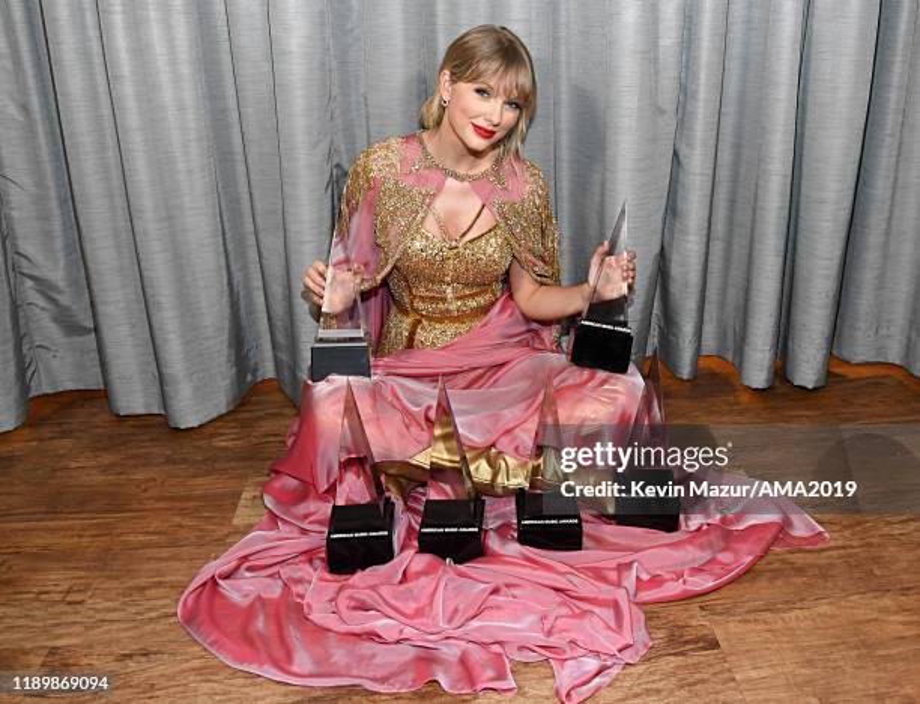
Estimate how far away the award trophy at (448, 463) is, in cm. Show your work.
Edges: (444, 384), (444, 560)
Actual size ≈ 34.2 cm
Apparent size = 560 − 384 = 176 px
Focal length ≈ 930 px
Depth = focal length × actual size / apparent size = 930 × 34.2 / 176 = 180.7 cm
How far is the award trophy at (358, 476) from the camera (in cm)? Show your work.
Edges: (349, 384), (348, 574)
Actual size ≈ 36.3 cm
Apparent size = √((349 − 348)² + (574 − 384)²) = 190 px
Depth = focal length × actual size / apparent size = 930 × 36.3 / 190 = 177.7 cm
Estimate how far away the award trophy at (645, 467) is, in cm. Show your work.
Edges: (655, 354), (637, 527)
Actual size ≈ 35.8 cm
Apparent size = √((655 − 637)² + (527 − 354)²) = 174 px
Depth = focal length × actual size / apparent size = 930 × 35.8 / 174 = 191.3 cm
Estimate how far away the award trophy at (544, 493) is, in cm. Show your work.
Edges: (547, 384), (554, 551)
Actual size ≈ 33.1 cm
Apparent size = √((554 − 547)² + (551 − 384)²) = 167 px
Depth = focal length × actual size / apparent size = 930 × 33.1 / 167 = 184.3 cm
